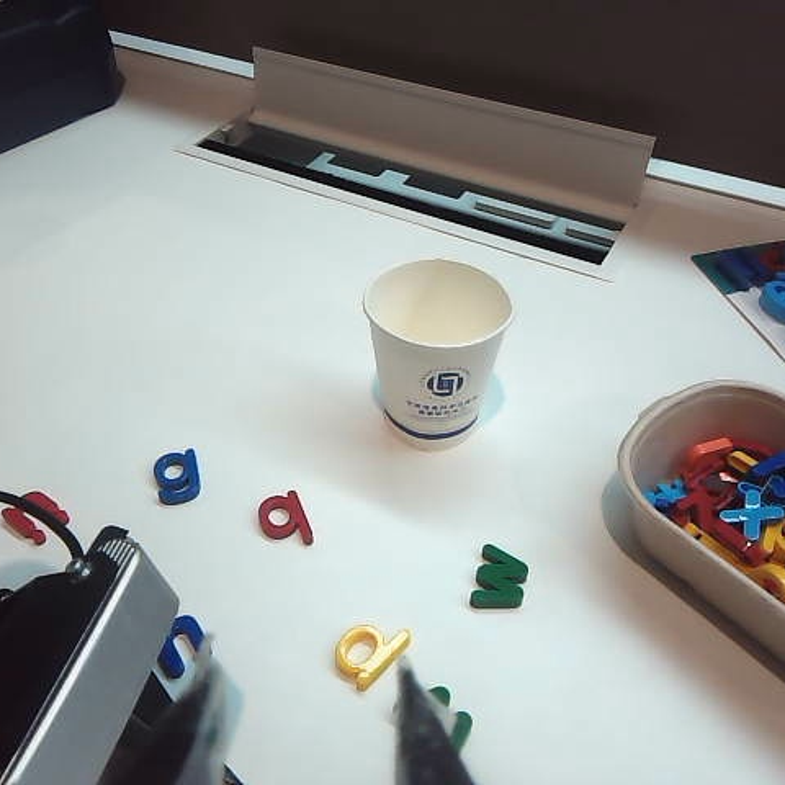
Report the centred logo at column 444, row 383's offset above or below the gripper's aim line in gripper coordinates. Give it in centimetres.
10.8 centimetres down
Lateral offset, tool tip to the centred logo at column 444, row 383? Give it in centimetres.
3.8 centimetres to the right
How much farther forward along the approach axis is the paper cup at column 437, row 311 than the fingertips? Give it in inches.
12.2 inches
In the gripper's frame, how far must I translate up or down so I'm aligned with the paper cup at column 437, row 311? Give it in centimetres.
9.5 centimetres down
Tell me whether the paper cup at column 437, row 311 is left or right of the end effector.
right
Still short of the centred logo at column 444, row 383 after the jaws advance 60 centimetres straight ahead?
no
